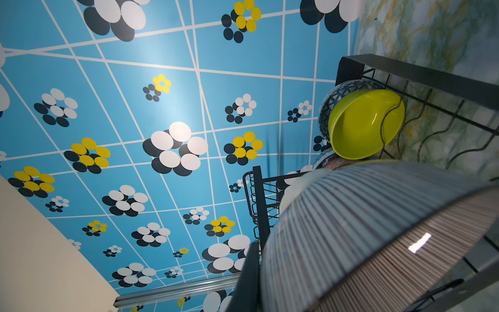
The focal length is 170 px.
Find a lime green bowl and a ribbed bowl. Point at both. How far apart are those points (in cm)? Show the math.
Lime green bowl: at (362, 124), depth ~ 31.0 cm
Ribbed bowl: at (364, 229), depth ~ 5.1 cm
Gap in the image plane ~ 16.7 cm
Depth gap = 31.0 - 5.1 = 25.9 cm
Distance = sqrt(gap in the image plane**2 + depth gap**2) = sqrt(16.7**2 + 25.9**2) = 30.8 cm
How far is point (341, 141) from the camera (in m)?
0.30
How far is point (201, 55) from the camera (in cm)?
38.0
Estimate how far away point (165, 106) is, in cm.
42.3
